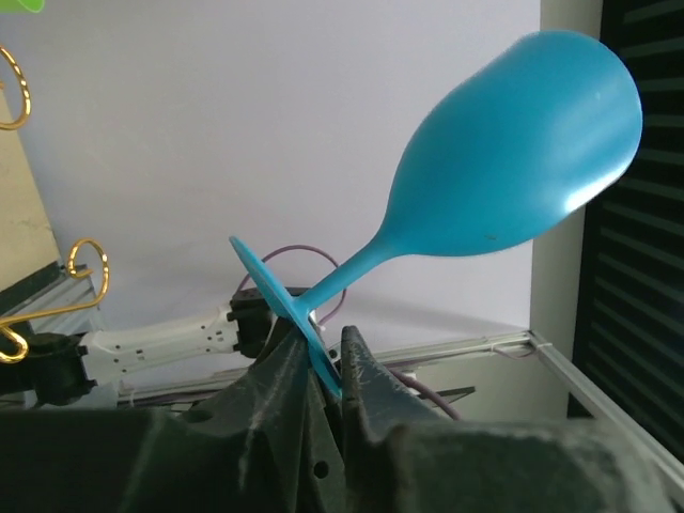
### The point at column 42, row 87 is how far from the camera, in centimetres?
About 70.7 centimetres

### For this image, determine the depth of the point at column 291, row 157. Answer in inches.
About 31.0 inches

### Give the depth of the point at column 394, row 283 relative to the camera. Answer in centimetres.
About 87.6 centimetres

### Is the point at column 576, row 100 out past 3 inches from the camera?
Yep

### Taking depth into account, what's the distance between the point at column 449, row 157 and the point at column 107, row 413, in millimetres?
About 148 millimetres

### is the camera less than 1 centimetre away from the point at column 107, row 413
Nope

